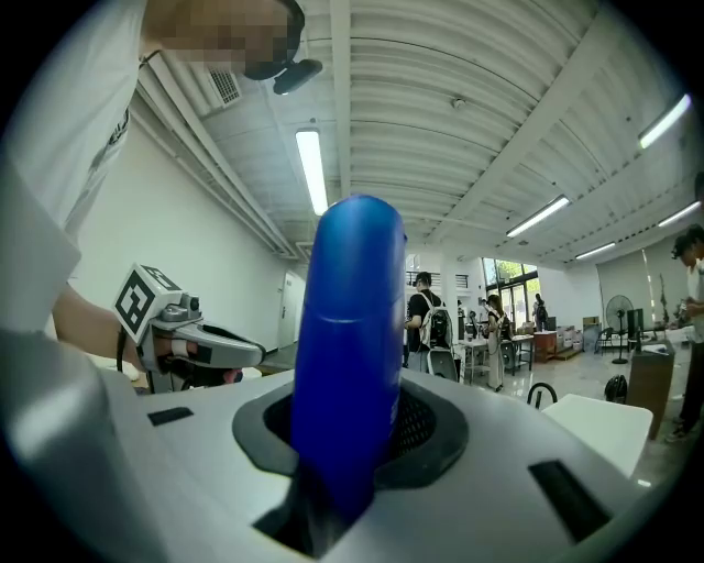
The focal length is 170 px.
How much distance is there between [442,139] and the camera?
1.220 metres

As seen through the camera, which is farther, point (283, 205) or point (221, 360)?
point (283, 205)

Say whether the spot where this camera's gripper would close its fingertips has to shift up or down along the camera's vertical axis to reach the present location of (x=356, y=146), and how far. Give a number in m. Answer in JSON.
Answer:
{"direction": "up", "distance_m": 1.405}

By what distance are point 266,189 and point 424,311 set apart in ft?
8.400

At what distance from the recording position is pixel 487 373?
260.9 cm

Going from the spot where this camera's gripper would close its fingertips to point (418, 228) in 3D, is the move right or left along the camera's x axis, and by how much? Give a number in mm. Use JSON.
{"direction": "right", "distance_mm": 1222}

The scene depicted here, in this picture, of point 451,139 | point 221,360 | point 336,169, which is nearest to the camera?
point 221,360

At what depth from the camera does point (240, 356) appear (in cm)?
15.0

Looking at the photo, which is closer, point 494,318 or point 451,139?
point 451,139

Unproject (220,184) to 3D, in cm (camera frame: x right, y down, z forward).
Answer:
(-141.4, -101.2, 134.4)

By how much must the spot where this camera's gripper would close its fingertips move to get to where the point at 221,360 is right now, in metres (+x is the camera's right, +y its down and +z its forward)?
(-0.129, 0.031, 0.028)

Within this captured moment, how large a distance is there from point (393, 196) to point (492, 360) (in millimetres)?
3090

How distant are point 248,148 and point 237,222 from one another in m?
1.110

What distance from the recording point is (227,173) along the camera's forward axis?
1262 mm

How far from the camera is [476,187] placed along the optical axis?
164.9 cm

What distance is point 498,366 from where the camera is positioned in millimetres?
2015

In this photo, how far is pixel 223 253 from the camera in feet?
6.232

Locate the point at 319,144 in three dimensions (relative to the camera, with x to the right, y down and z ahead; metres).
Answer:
(-0.273, -1.084, 1.109)

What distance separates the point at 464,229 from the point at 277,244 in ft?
12.133

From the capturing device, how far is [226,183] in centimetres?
141.2

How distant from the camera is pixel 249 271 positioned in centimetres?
252.1

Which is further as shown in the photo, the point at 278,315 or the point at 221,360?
the point at 278,315

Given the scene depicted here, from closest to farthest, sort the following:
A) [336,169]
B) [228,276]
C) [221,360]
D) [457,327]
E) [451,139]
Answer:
[221,360]
[451,139]
[336,169]
[228,276]
[457,327]

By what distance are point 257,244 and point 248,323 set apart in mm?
1408

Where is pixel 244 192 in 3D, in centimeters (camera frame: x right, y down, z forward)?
(-125.6, -99.7, 159.4)

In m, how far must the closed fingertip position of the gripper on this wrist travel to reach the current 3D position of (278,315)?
4.098

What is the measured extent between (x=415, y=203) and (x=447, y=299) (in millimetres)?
1830
